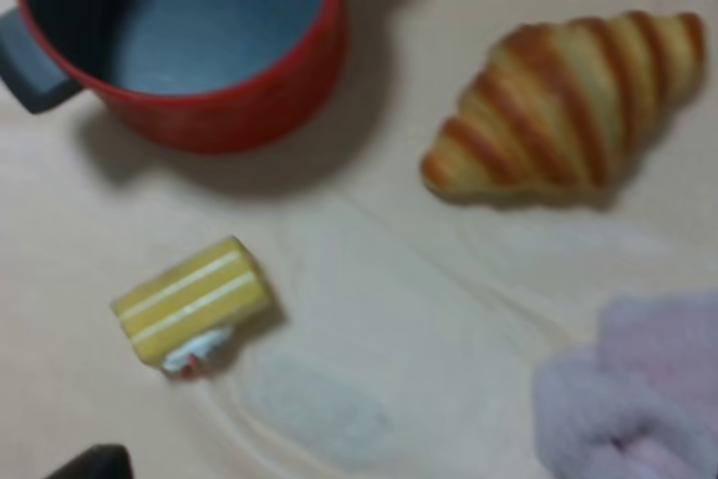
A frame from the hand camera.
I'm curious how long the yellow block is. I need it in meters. 0.064
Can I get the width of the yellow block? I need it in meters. 0.032
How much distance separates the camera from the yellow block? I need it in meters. 0.342
